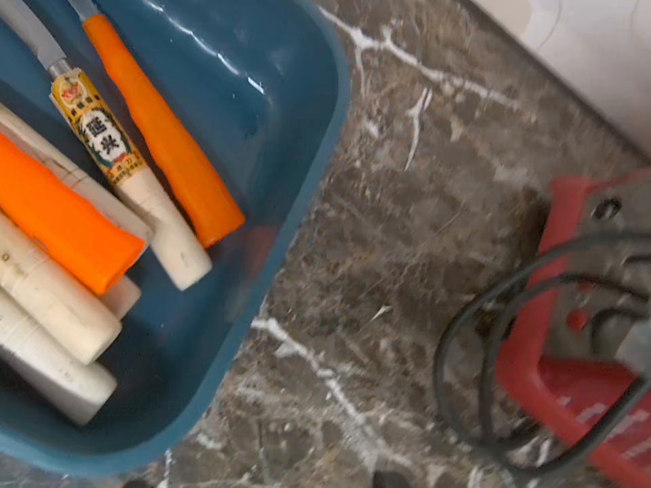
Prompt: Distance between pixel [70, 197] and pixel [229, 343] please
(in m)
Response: 0.099m

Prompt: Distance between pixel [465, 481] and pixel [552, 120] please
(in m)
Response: 0.302m

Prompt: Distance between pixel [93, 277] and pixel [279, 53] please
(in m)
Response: 0.164m

